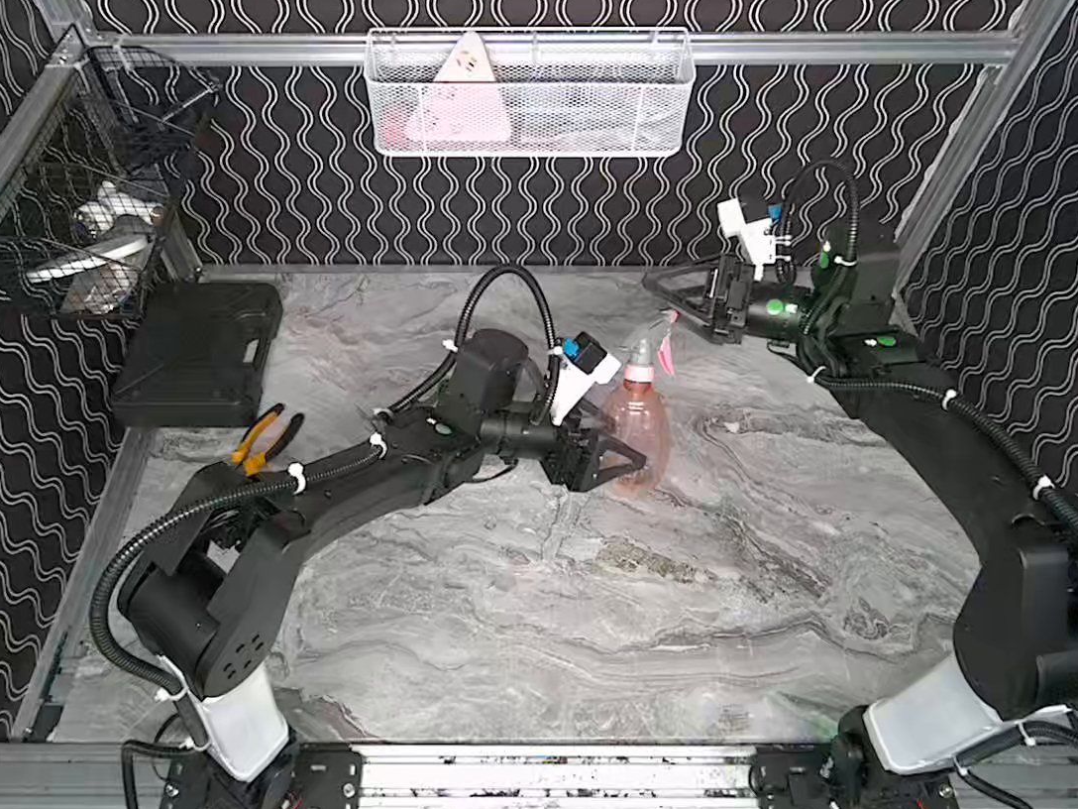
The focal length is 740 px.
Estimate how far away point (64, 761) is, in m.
0.790
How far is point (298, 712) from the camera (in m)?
0.812
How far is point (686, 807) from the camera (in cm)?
75.4
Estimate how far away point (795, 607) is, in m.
0.885
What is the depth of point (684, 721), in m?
0.807
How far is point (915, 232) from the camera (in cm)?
117.3
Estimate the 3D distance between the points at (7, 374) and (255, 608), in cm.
53.9
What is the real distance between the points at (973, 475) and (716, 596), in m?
0.436
